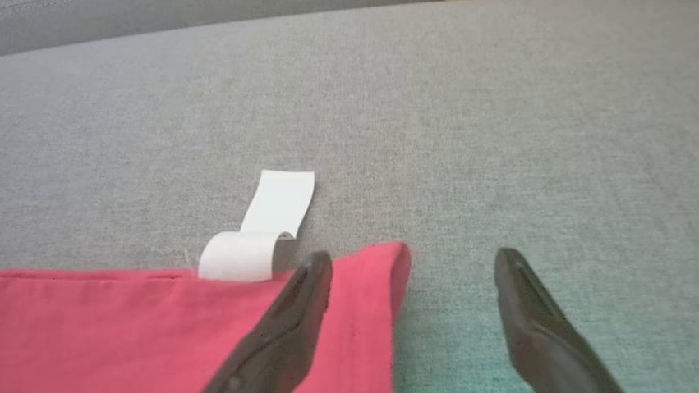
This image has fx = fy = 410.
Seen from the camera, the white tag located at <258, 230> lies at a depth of 6.6 in.
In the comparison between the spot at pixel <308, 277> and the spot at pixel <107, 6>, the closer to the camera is the spot at pixel <308, 277>.
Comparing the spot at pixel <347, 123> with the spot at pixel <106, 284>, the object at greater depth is the spot at pixel <347, 123>.
